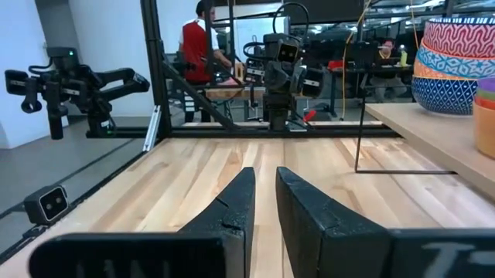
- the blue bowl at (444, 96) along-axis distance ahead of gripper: 0.25 meters.
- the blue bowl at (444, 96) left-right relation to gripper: Right.
